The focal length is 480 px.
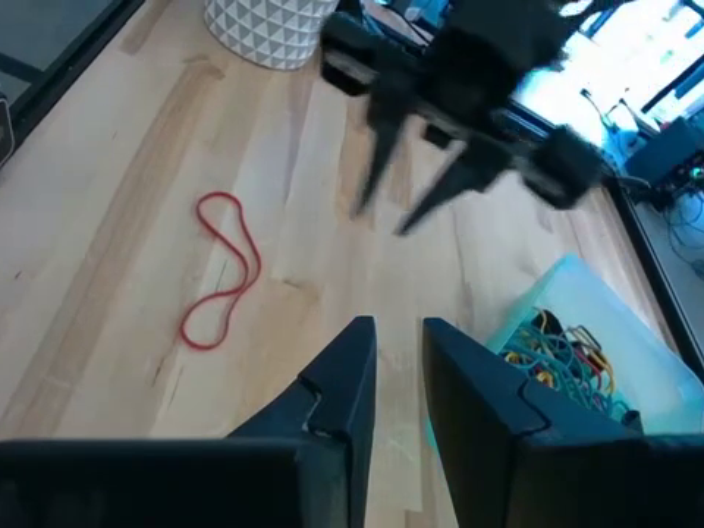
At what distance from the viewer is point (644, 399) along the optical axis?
0.47 metres

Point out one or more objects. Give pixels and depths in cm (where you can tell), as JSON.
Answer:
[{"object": "white pot", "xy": [264, 30], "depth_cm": 47.7}, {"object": "single red rubber band", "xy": [241, 289]}, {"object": "mint-green bin", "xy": [660, 360], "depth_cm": 46.1}]

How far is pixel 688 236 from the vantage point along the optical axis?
126.83 inches

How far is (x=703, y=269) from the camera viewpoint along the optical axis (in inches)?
118.98

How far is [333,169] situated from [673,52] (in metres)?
4.39

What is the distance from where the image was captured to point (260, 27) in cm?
47.6

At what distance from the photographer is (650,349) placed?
1.523ft

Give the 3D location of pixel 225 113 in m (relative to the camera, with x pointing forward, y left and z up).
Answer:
(0.442, 0.116, 0.138)

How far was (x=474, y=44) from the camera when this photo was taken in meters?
0.24

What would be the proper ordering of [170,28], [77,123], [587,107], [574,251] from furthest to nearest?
[587,107] → [574,251] → [170,28] → [77,123]

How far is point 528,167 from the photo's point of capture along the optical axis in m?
0.28

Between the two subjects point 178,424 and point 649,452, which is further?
point 178,424

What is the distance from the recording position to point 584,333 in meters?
0.47

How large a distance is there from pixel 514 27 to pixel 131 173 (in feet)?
0.91

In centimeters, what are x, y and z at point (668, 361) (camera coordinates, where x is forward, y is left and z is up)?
(45.7, -30.9, -9.5)

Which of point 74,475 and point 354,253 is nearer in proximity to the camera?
point 74,475

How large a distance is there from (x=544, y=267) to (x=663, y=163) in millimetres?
3264

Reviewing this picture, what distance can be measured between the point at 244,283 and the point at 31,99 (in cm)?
20.3
